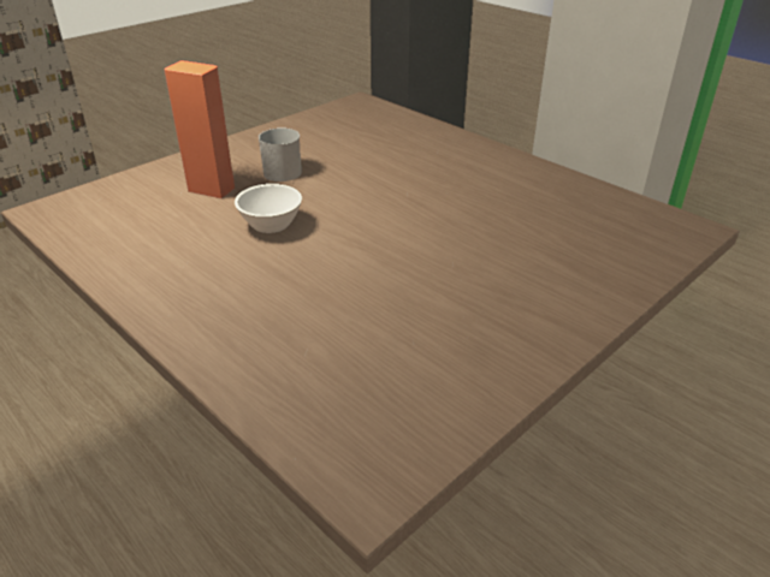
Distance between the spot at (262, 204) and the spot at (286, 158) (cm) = 13.4
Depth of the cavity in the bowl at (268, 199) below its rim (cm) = 4.5
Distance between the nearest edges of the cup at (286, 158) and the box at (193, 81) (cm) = 6.6
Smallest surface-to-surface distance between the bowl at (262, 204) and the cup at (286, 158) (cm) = 10.3
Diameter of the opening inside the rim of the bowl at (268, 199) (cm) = 10.5
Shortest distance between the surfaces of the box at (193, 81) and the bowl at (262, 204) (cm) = 8.1
